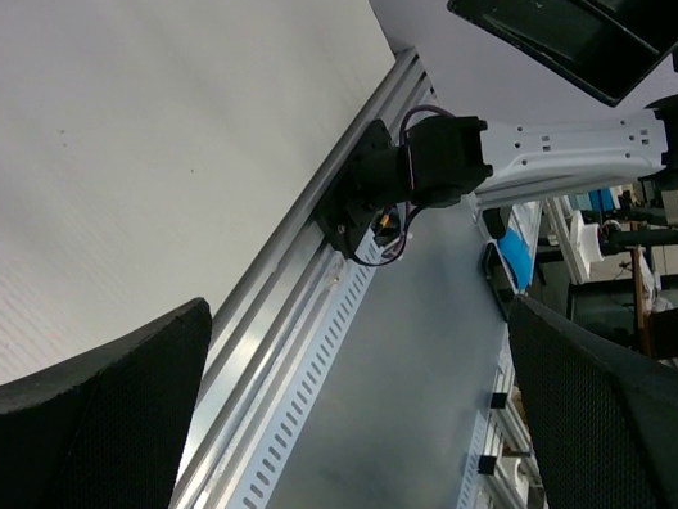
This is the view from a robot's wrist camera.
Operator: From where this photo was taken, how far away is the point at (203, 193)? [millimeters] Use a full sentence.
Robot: In camera coordinates, the point at (203, 193) has a depth of 407mm.
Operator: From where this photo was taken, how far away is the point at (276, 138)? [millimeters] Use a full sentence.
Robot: In camera coordinates, the point at (276, 138) has a depth of 488mm.
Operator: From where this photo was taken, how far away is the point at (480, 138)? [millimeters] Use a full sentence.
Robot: In camera coordinates, the point at (480, 138) has a depth of 489mm.
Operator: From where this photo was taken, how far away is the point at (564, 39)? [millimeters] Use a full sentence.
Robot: In camera coordinates, the point at (564, 39) has a depth of 181mm.
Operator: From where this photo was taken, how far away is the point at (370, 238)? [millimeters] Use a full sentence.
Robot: In camera coordinates, the point at (370, 238) has a depth of 597mm.
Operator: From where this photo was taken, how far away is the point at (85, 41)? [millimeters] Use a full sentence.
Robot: In camera coordinates, the point at (85, 41) has a depth of 341mm.
